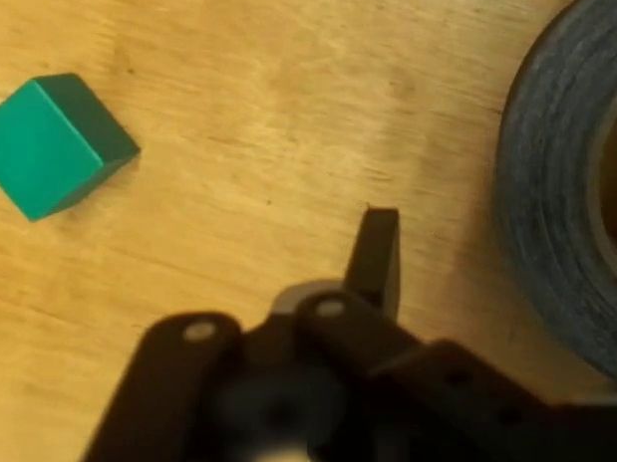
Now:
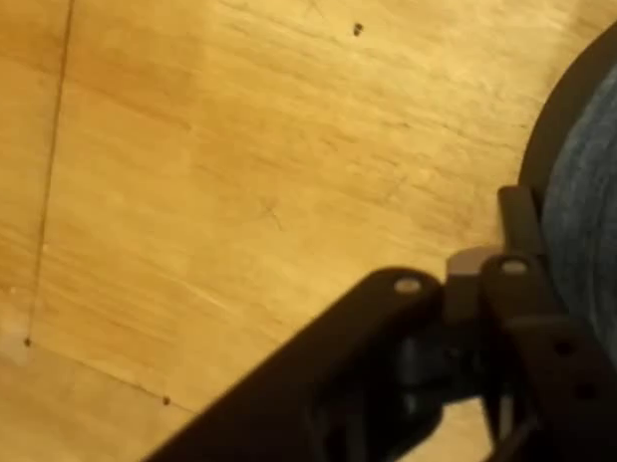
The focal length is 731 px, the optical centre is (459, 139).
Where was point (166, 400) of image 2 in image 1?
out of view
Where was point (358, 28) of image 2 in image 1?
out of view
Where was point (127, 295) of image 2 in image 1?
out of view
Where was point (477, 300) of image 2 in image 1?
on the gripper
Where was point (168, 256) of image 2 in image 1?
out of view
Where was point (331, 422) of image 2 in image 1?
on the gripper
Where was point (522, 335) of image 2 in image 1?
on the gripper
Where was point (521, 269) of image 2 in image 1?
on the gripper
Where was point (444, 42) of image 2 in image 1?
out of view
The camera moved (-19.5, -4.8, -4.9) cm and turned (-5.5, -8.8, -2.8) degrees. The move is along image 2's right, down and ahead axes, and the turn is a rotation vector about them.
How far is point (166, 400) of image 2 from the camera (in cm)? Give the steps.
Match in image 1: out of view, so can't triangulate
Depth by eye ≈ 39.6 cm
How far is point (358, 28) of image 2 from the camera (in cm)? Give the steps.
Match in image 1: out of view, so can't triangulate
Depth by eye ≈ 32.3 cm
